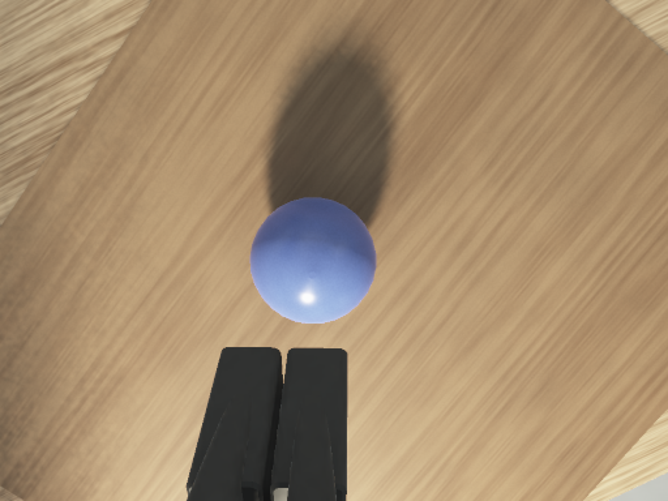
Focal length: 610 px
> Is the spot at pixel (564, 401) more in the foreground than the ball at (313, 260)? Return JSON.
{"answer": false}
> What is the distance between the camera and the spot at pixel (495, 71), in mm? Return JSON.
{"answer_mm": 255}
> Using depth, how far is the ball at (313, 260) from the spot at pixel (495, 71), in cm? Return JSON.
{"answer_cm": 11.5}
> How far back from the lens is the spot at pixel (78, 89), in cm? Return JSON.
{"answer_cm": 25.4}
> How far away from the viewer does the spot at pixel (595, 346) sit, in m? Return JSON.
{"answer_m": 0.280}
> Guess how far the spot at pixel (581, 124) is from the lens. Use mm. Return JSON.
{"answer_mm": 260}
